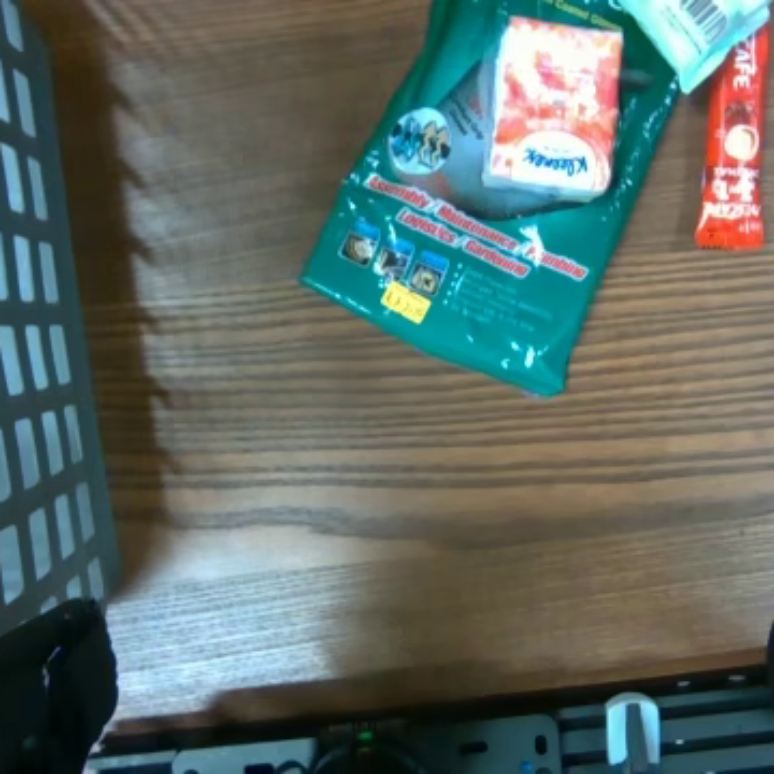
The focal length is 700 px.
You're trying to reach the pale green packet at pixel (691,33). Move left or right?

Right.

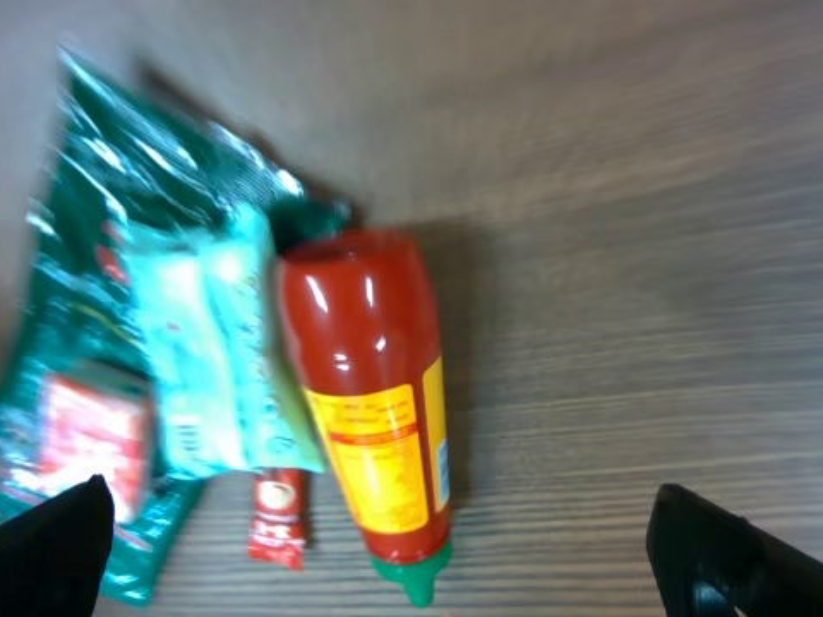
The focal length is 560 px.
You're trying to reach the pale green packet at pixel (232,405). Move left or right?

Left.

